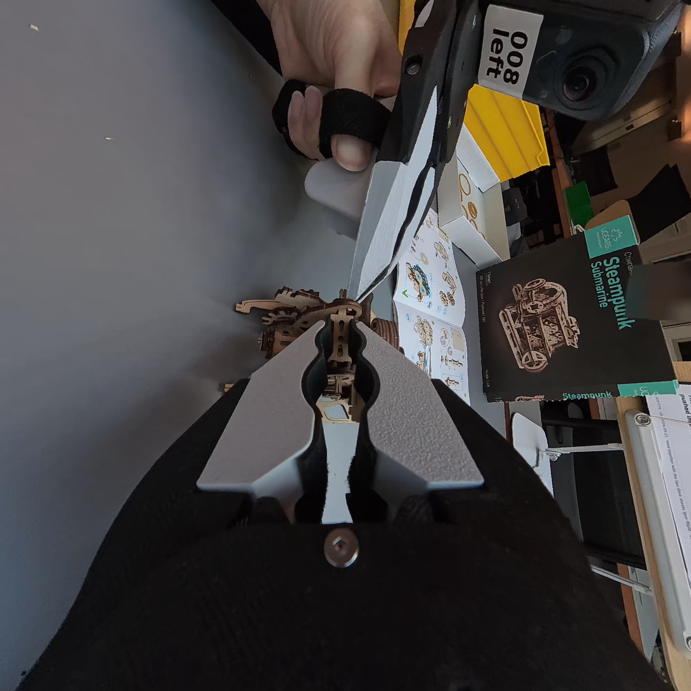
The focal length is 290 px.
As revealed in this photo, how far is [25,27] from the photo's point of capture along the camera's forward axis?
0.12 meters

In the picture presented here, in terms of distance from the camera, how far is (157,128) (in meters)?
0.16

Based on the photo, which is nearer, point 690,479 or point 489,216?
point 690,479

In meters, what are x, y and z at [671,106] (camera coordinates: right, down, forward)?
(4.471, -3.285, 3.982)

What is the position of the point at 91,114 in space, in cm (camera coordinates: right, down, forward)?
(-12.0, -10.9, 13.7)

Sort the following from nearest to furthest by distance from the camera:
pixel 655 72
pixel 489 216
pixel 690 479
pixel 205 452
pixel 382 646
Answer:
pixel 382 646 < pixel 205 452 < pixel 690 479 < pixel 489 216 < pixel 655 72

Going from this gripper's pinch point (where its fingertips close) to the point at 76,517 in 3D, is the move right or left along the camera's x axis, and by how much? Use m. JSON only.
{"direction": "left", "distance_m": 0.100}

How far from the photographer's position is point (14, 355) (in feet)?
0.35

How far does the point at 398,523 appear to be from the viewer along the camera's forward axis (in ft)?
0.18

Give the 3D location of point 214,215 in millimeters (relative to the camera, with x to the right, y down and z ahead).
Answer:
(-77, -76, 169)

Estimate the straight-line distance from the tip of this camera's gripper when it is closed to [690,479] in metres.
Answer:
0.41

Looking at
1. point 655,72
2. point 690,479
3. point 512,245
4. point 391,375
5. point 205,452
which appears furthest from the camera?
point 655,72

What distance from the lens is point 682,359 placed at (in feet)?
10.67

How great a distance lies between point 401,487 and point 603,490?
1.40 m

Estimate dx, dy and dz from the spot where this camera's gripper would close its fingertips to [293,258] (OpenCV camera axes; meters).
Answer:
(-0.035, -0.048, 0.051)

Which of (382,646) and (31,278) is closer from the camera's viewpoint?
(382,646)

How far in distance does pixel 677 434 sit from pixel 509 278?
0.24m

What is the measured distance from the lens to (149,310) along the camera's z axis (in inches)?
5.43

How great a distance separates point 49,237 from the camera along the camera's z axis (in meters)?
0.12

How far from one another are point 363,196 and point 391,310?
14.1cm

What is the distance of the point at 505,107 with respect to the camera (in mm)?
402

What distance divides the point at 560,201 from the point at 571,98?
6.897 ft

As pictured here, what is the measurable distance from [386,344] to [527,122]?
1.660 ft

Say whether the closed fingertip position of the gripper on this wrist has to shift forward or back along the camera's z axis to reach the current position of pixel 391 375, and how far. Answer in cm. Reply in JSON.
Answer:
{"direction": "back", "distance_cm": 5.8}

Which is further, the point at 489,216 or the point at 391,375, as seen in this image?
the point at 489,216

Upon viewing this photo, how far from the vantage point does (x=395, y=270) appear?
29.1 cm

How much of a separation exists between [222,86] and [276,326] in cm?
16.9
